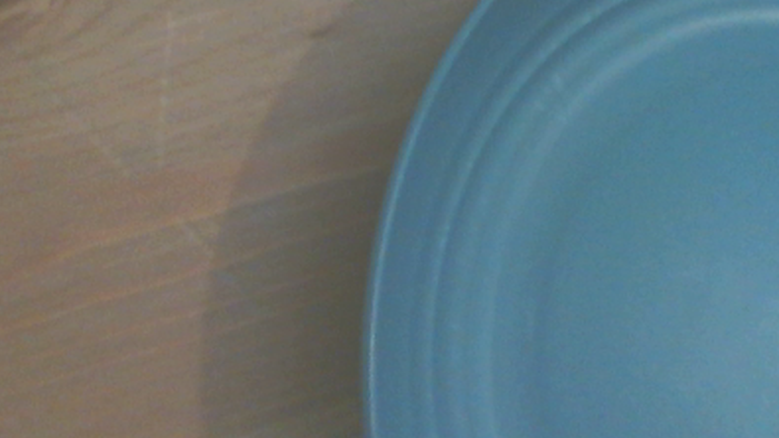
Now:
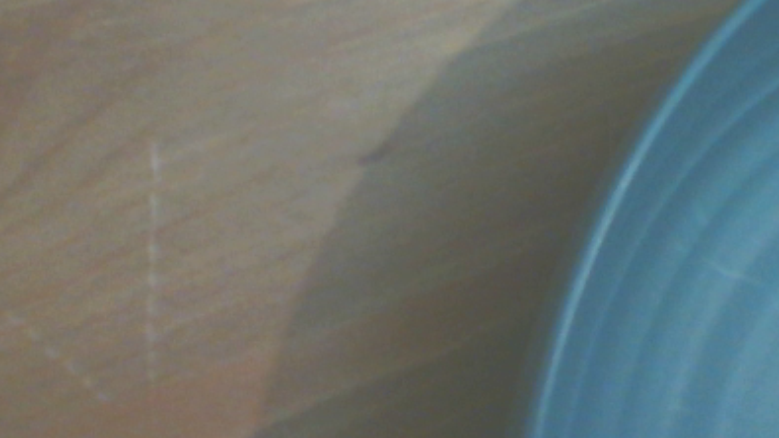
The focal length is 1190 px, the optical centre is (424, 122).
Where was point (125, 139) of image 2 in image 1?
[151, 9]
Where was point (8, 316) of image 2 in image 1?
[70, 114]
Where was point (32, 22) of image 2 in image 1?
out of view
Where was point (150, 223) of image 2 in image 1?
[165, 64]
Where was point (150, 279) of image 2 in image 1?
[163, 100]
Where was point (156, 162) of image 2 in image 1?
[171, 26]
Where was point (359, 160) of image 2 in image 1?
[311, 36]
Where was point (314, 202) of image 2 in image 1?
[278, 61]
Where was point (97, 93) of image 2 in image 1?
out of view
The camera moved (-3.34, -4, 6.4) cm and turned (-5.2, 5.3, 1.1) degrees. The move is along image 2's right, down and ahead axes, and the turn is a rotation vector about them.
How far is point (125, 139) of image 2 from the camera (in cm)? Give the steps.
Match in image 1: (151, 9)
Lens distortion: small
Without the rotation = (151, 9) rotated by (5.2, -5.3, -1.1) degrees = (25, -99)
Parallax in y = -99 − 139 = -238 px
Pixels from centre = -99 − 122 = -221 px
Depth = (focal length × move down − pixels from centre × move ahead) / parallax = (1190 × (-4) − (-221) × 6.4) / (-238) = (-4760 − (-1414.4)) / (-238) = -3345.6 / (-238) = 14.1 cm
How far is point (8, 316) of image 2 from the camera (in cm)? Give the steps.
Match in image 1: (70, 114)
Lens distortion: small
Without the rotation = (70, 114) rotated by (5.2, -5.3, -1.1) degrees = (-57, 12)
Parallax in y = 12 − 316 = -304 px
Pixels from centre = 12 − 122 = -110 px
Depth = (focal length × move down − pixels from centre × move ahead) / parallax = (1190 × (-4) − (-110) × 6.4) / (-304) = (-4760 − (-704)) / (-304) = -4056 / (-304) = 13.3 cm
